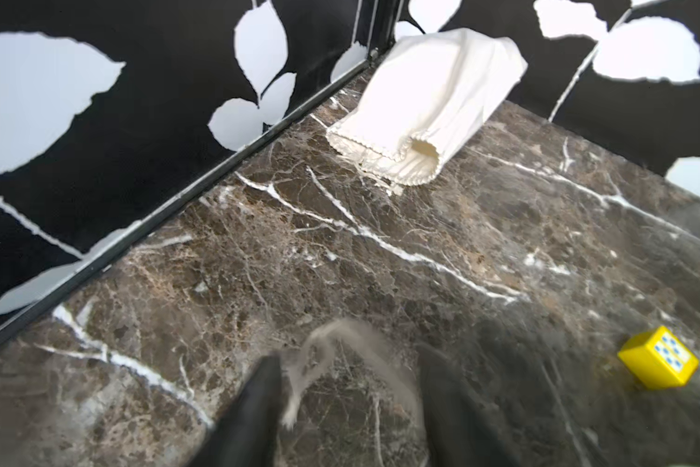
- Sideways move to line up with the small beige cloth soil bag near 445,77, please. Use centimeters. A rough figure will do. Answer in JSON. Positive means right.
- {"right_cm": 10}
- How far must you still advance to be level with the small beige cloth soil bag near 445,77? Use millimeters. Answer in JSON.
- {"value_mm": 272}
